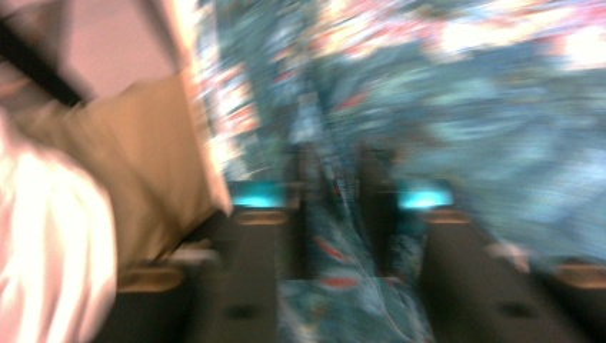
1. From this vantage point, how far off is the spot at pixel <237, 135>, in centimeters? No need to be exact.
16 cm.
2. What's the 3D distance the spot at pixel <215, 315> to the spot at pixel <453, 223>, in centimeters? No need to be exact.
6 cm.
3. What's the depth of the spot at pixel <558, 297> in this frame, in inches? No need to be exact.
2 in.
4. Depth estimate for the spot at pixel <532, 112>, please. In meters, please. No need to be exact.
0.15 m.
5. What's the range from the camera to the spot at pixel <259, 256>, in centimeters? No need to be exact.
6 cm.
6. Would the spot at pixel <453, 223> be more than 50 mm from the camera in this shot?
Yep.
